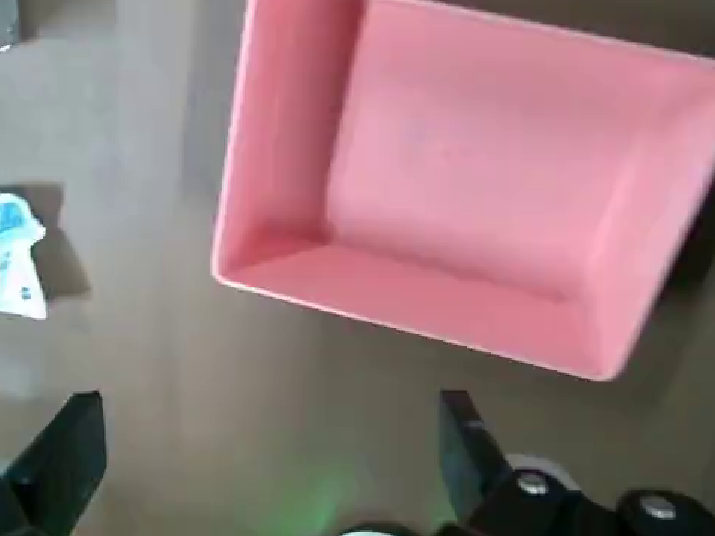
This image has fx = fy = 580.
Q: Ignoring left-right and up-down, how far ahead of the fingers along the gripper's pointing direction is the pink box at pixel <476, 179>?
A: Roughly 349mm.
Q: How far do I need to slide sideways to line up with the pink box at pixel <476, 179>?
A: 153mm to the right.
